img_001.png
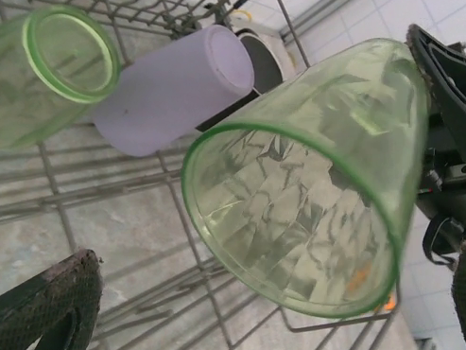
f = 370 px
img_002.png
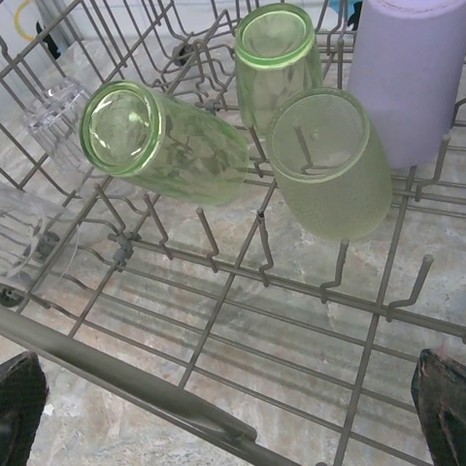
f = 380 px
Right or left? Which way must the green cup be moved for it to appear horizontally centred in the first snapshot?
Left.
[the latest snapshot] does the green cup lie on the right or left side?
Left.
